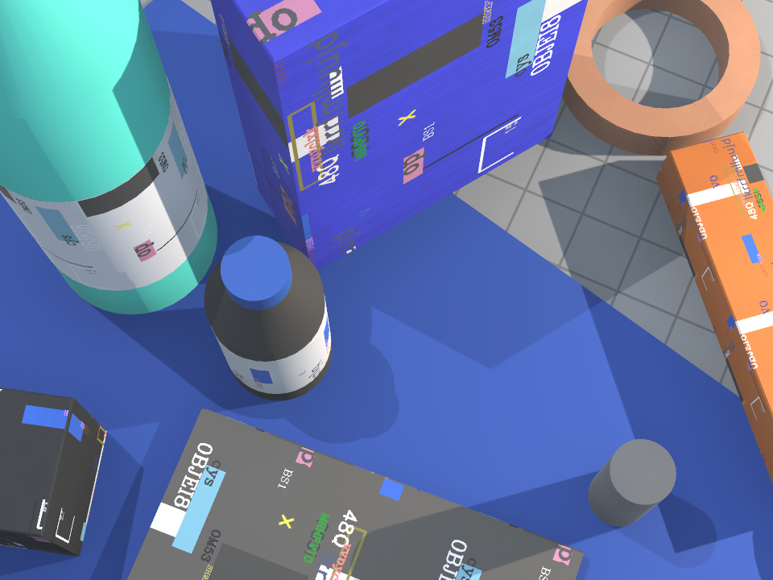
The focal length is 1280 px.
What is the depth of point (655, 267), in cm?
68.7
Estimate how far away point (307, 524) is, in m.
0.632
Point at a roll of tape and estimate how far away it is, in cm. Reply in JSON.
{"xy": [663, 123], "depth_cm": 68.8}
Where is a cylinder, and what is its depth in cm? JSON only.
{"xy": [632, 482], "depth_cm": 58.0}
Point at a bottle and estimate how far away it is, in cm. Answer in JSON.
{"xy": [270, 317], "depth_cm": 56.4}
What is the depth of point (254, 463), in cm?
64.2
